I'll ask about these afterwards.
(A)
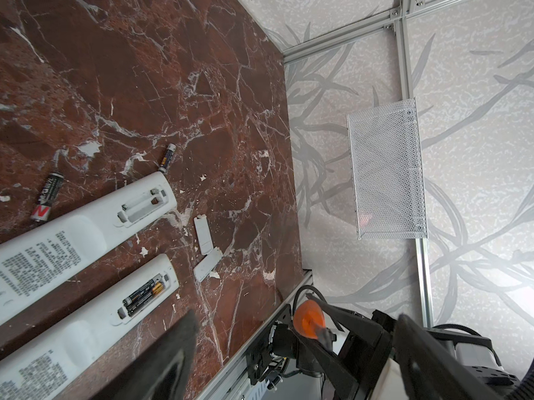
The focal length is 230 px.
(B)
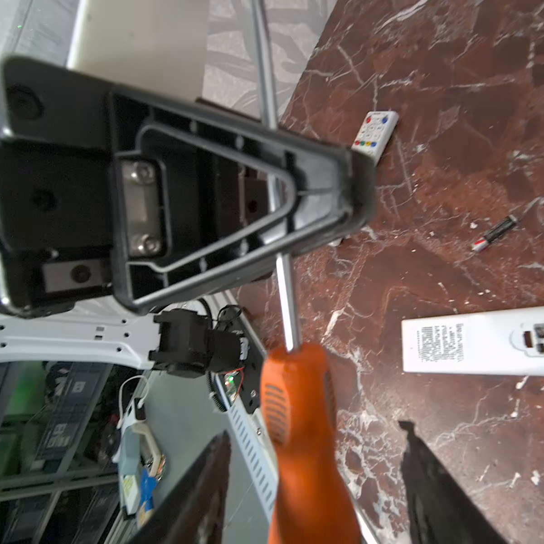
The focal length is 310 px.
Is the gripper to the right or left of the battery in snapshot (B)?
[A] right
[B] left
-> B
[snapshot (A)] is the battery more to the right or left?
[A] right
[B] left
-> B
